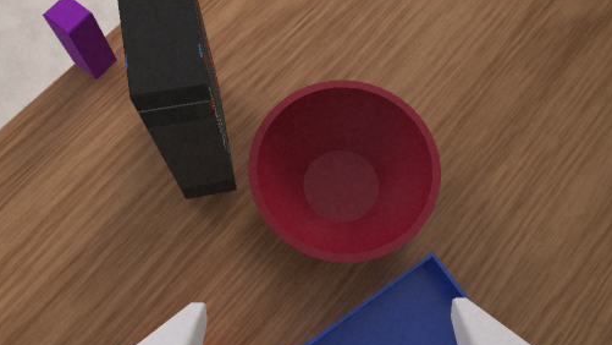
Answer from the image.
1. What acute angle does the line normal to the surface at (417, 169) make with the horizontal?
36 degrees
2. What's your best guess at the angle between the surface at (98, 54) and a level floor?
90 degrees
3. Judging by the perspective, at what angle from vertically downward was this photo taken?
19 degrees
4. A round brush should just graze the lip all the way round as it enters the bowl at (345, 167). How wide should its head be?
9.7cm
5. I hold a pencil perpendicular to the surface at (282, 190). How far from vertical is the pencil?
48 degrees
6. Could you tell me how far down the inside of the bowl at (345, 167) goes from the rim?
3.3cm
